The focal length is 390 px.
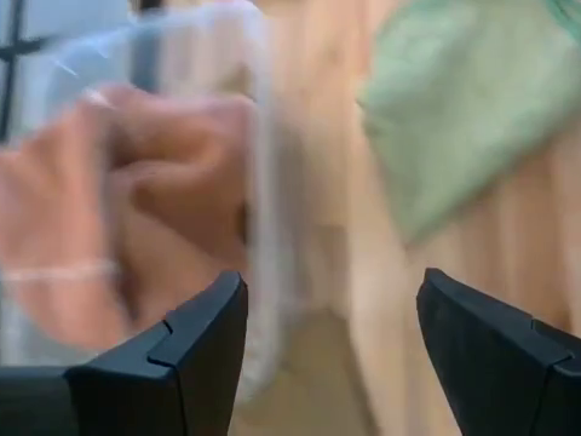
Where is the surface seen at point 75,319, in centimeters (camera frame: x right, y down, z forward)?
(-12.3, 5.8, 22.3)

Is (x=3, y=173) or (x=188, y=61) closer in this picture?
(x=3, y=173)

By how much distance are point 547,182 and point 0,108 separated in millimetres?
2091

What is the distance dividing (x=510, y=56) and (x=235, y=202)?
0.255 m

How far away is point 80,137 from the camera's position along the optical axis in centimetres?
23.3

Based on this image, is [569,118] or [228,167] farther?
[569,118]

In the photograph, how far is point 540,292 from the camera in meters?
0.312

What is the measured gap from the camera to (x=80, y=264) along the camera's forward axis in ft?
0.733

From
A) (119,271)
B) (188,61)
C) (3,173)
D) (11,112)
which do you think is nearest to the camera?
(119,271)

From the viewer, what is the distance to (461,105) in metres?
0.322

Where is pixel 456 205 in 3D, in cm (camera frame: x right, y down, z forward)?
(14.6, -1.1, 34.2)

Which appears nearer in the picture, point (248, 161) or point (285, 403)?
point (248, 161)

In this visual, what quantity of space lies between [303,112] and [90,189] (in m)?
0.233

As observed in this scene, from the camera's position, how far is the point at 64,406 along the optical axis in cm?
3.6

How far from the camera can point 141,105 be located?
0.823 ft

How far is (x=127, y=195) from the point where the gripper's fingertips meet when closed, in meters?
0.166

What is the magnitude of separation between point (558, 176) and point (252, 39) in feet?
1.078

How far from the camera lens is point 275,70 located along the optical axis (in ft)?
1.364

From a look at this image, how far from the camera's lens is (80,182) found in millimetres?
229

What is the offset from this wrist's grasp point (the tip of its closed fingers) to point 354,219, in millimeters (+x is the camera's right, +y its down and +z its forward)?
(48, -19, 255)

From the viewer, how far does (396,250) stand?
349 mm

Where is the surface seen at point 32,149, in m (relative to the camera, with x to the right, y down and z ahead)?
(-0.164, -0.043, 0.249)

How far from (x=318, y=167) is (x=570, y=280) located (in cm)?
23.3

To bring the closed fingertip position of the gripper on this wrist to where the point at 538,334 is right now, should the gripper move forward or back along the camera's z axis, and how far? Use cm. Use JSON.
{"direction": "back", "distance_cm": 4.2}

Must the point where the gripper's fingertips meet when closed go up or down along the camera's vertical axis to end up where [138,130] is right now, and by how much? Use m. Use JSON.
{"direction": "up", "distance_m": 0.075}

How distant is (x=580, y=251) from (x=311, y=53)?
0.305 meters

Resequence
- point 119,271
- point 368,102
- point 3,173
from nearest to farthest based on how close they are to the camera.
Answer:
1. point 119,271
2. point 3,173
3. point 368,102
